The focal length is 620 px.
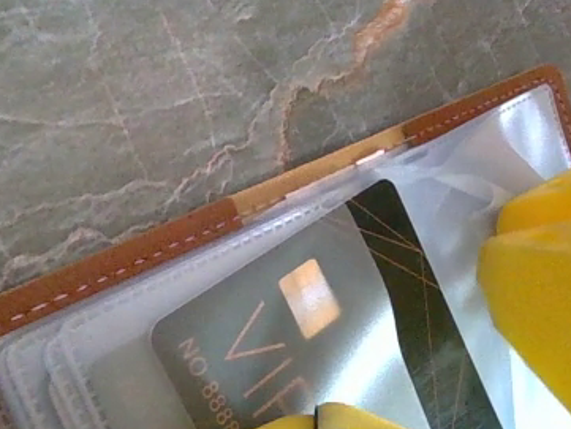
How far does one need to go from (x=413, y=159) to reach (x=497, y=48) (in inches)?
1.88

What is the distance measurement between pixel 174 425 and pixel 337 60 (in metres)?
0.073

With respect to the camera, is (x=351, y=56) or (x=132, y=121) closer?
(x=132, y=121)

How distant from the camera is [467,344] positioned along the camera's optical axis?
12.3 centimetres

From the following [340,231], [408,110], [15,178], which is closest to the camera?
[15,178]

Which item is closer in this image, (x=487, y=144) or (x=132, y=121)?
(x=132, y=121)

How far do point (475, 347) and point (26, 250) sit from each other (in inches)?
3.37

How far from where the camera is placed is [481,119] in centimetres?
14.1

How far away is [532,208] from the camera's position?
0.131 meters

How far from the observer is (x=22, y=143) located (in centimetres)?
8.9

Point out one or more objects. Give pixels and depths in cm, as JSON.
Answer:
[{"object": "grey credit card", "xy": [279, 336], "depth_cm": 9.9}]

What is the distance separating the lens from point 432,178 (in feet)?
0.415

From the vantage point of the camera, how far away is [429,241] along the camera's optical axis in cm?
12.1

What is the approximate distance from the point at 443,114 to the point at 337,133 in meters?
0.029

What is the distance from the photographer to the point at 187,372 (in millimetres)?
91

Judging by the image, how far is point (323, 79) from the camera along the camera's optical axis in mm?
120

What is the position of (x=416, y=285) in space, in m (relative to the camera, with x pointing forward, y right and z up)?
(0.117, 0.025, -0.013)

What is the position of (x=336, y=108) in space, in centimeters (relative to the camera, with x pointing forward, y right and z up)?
(12.1, 1.0, 2.1)
